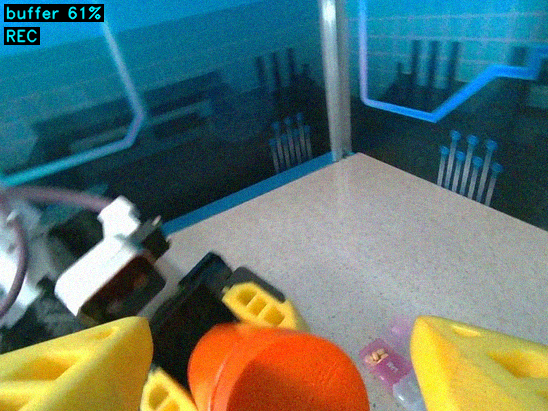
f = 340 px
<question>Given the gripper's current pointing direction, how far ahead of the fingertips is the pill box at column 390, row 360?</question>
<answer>approximately 22.1 cm</answer>
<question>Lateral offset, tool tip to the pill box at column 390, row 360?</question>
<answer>right: 14.0 cm</answer>
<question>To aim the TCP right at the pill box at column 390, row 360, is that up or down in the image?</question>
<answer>down</answer>
